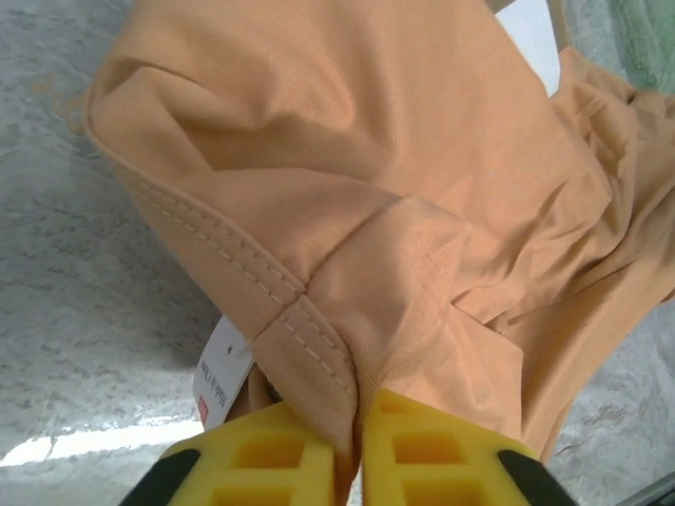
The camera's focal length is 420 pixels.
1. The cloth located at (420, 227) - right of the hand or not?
Yes
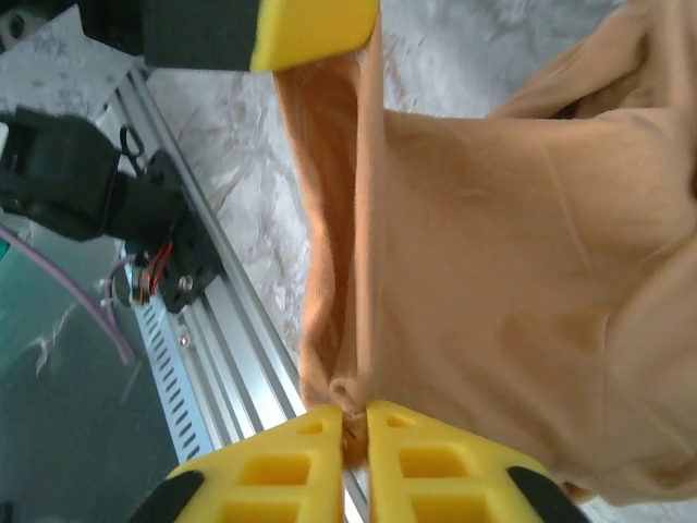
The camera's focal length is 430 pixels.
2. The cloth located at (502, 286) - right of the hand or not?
Yes
